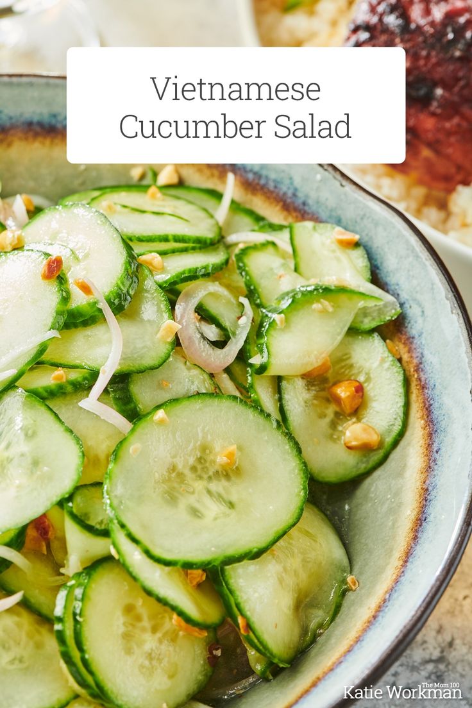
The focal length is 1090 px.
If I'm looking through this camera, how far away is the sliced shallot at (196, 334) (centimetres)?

Around 25 centimetres

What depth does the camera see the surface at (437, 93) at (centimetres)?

Around 30 centimetres

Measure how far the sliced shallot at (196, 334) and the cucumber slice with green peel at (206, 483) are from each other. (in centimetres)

Around 4 centimetres

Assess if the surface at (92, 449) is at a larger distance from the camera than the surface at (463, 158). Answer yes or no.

No

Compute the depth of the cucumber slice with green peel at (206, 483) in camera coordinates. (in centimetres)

Around 23 centimetres

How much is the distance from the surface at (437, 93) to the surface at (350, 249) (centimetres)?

Around 7 centimetres

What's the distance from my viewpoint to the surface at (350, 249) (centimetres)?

Around 27 centimetres

